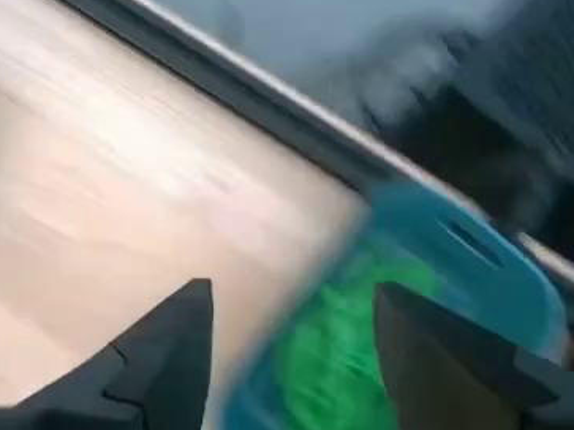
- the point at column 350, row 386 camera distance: 25 cm.
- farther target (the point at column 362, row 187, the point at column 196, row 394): The point at column 362, row 187.
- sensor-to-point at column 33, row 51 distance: 28 cm.
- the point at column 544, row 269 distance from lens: 28 cm.
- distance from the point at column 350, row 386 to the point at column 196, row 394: 17 cm.
